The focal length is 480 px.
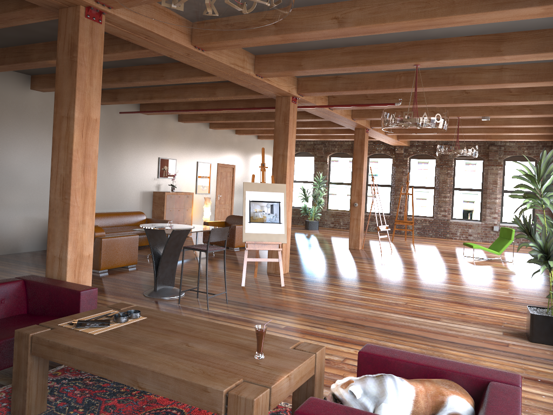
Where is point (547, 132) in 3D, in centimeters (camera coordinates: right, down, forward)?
(656, -129, 1157)

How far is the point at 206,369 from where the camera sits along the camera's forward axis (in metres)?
2.54

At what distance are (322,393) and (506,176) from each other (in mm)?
14142

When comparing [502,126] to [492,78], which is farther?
[502,126]

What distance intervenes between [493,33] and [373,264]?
18.4ft

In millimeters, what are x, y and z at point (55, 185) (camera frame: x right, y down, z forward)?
(-2038, 2, 4420)

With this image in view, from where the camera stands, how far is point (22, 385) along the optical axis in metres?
2.97

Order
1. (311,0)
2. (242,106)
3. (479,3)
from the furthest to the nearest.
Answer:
1. (242,106)
2. (311,0)
3. (479,3)

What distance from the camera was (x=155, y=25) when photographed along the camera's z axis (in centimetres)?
503

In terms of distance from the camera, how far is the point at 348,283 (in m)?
7.77

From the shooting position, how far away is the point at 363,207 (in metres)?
12.3

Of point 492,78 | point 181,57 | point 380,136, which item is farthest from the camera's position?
point 380,136

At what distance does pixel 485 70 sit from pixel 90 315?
6066 millimetres

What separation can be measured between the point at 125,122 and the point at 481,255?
9.54 m

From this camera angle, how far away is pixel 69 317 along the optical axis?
10.9 feet

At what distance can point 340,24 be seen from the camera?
4733 millimetres

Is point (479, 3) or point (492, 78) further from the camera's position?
point (492, 78)

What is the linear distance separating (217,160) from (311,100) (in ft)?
21.7

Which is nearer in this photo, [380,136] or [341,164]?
[380,136]

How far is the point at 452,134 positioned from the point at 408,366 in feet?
36.6

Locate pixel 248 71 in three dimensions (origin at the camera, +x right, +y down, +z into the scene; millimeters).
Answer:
(-399, -1601, 6735)

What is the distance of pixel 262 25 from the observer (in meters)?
2.32

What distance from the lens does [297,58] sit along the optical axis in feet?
21.5
